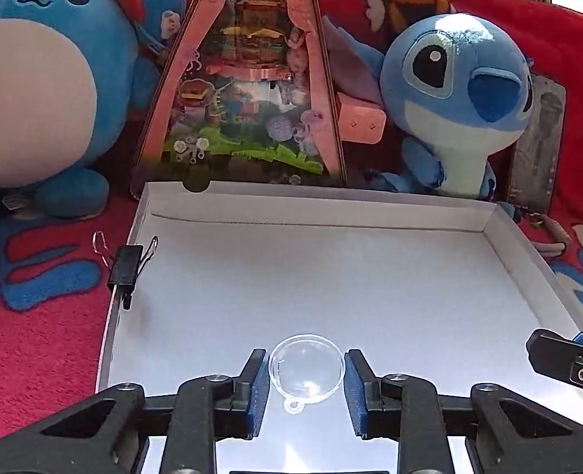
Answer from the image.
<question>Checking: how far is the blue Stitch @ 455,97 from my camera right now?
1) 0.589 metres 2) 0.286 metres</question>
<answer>2)</answer>
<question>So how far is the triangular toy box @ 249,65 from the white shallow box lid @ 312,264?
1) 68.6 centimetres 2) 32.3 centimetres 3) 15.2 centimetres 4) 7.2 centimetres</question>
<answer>3)</answer>
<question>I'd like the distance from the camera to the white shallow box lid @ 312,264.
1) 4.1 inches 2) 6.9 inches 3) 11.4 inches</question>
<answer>3)</answer>
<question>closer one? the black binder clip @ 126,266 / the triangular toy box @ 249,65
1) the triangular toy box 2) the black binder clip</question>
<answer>2)</answer>
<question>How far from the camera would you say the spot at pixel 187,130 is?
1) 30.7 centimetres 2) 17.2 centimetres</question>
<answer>1)</answer>
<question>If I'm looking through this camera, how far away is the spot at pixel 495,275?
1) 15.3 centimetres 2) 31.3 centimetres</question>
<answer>2)</answer>
